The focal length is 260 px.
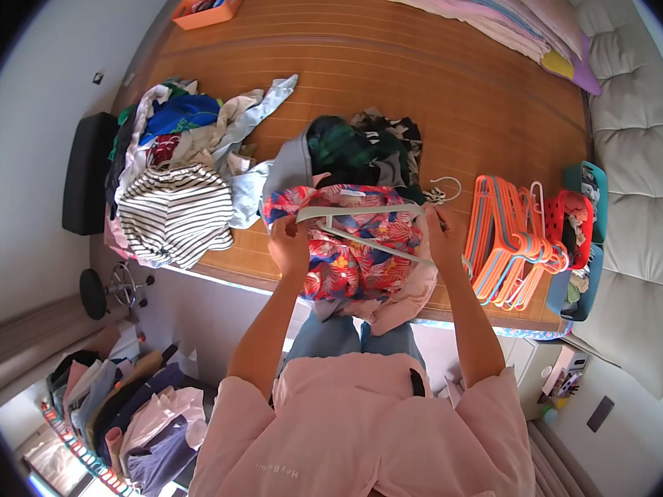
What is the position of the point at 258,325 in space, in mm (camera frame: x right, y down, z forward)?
(-114, 119, 374)

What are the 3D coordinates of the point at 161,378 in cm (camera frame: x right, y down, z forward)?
(-79.2, 59.1, 85.9)

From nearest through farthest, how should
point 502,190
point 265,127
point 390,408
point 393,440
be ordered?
1. point 393,440
2. point 390,408
3. point 502,190
4. point 265,127

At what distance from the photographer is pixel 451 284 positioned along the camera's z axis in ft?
1.257

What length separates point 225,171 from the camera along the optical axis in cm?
69.3

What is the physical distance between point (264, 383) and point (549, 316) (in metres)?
0.995

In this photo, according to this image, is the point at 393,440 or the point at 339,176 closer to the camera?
the point at 393,440

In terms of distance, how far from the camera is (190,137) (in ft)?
2.164

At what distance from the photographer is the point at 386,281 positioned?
640 millimetres

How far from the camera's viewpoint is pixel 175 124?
1.998 feet

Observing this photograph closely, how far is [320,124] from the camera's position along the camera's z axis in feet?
1.810

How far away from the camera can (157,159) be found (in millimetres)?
609

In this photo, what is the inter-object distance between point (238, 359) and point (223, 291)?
1.105 metres

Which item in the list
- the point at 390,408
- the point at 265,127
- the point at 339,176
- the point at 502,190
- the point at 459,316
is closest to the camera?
the point at 390,408

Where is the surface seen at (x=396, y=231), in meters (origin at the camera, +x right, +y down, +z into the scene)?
(0.156, -0.040, 0.600)

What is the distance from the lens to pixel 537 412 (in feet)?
2.572

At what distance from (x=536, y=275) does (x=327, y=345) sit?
66.0 centimetres

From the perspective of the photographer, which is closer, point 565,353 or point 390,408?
point 390,408

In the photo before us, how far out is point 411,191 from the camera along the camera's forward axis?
68.2 centimetres

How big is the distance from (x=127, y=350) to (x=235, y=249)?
1.138 m

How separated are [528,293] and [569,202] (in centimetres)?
32.4

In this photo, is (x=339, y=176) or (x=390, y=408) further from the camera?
(x=339, y=176)

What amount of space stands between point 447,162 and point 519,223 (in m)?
0.290
